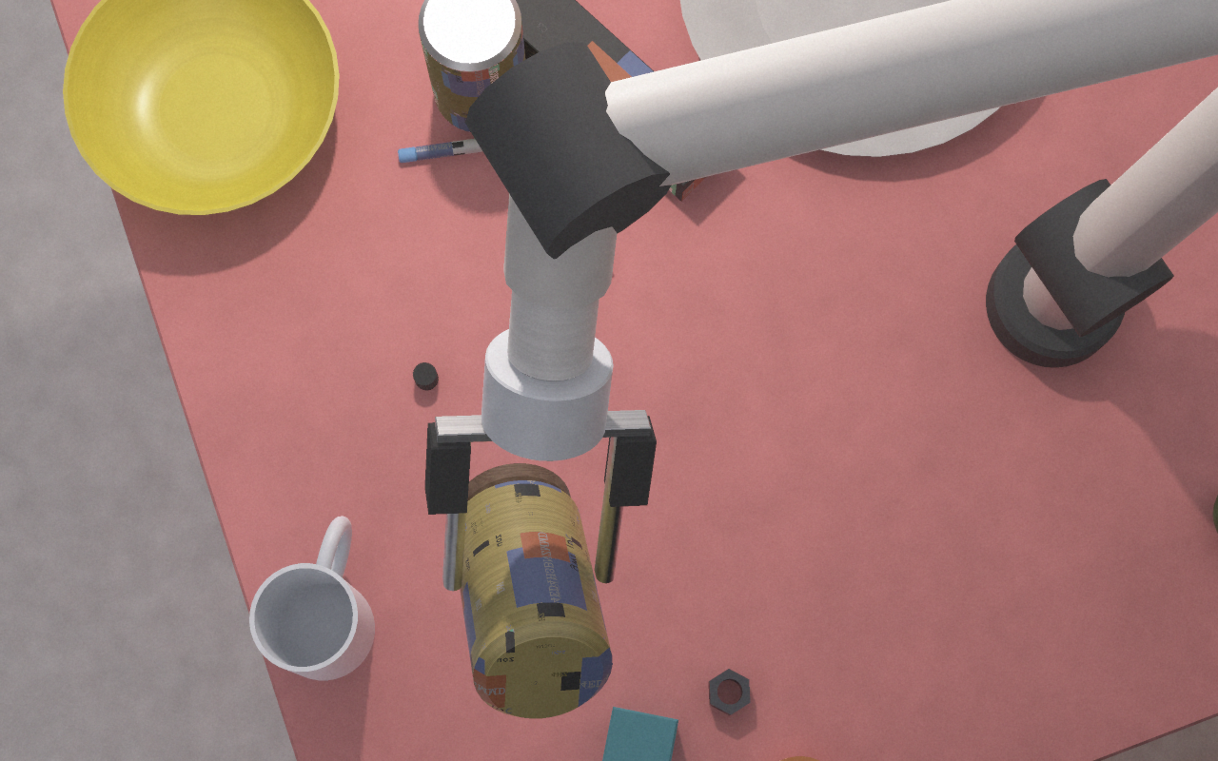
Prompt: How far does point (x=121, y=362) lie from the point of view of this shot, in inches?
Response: About 85.7 inches

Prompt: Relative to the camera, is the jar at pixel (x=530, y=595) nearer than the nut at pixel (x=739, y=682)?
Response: Yes

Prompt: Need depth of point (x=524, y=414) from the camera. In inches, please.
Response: About 35.9 inches

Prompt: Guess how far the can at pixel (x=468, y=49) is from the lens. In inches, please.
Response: About 46.5 inches

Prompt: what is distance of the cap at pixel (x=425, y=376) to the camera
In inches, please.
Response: About 49.0 inches

